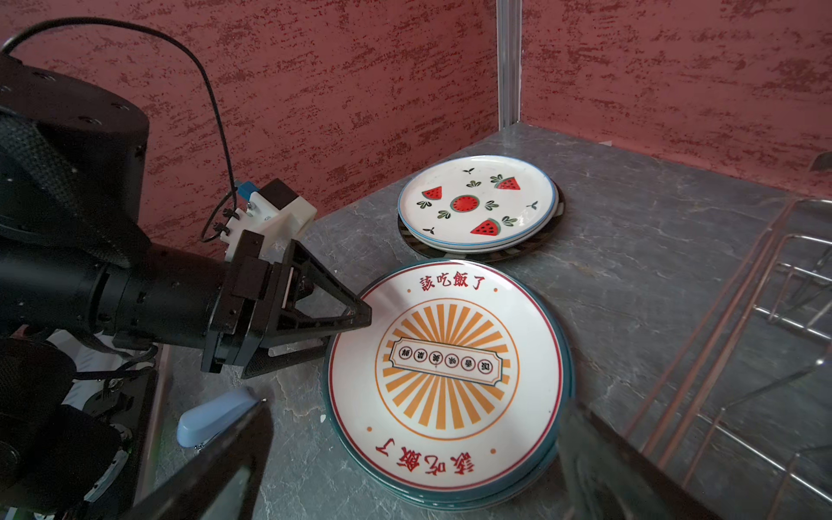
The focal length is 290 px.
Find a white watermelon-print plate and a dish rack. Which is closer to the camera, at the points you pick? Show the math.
White watermelon-print plate: at (475, 201), depth ≈ 40.9 cm
Dish rack: at (732, 423), depth ≈ 20.0 cm
Depths: 20.0 < 40.9
Answer: dish rack
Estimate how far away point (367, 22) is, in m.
0.480
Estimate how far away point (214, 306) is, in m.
0.180
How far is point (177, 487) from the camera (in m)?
0.065
